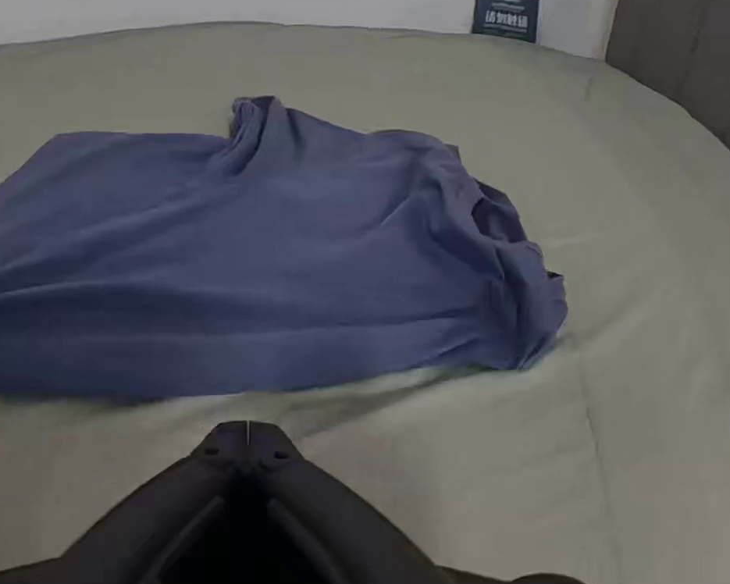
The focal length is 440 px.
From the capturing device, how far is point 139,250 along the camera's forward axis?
11.63 inches

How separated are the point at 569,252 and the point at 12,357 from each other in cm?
45.8

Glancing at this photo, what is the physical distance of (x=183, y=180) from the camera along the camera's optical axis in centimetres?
36.2

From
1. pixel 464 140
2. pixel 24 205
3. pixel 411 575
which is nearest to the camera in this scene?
pixel 411 575

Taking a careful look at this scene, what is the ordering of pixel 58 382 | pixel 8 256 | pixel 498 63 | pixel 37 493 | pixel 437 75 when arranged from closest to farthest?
pixel 37 493 < pixel 58 382 < pixel 8 256 < pixel 437 75 < pixel 498 63

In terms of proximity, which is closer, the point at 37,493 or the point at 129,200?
the point at 37,493

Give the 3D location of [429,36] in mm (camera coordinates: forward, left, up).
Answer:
(869, -168, 547)

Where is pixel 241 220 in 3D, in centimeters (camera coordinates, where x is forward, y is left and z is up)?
(33.6, 9.6, 5.6)

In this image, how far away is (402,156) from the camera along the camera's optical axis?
16.08 inches

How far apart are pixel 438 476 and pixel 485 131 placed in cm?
44.0

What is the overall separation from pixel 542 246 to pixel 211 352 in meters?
0.301

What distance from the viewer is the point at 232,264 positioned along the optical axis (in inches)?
12.02

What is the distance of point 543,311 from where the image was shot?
0.295 meters

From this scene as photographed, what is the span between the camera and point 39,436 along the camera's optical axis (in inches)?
8.21

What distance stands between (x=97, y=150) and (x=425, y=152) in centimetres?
33.3

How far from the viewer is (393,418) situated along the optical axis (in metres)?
0.267

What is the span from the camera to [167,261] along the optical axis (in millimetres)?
295

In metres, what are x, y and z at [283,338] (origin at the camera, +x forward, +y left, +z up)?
(0.276, 0.051, -0.030)

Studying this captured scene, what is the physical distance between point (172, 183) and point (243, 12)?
2.489 ft

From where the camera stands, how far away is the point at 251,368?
26.5cm

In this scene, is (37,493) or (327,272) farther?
(327,272)

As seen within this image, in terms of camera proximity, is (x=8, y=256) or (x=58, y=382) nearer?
(x=58, y=382)

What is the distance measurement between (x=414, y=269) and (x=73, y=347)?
24.3 cm
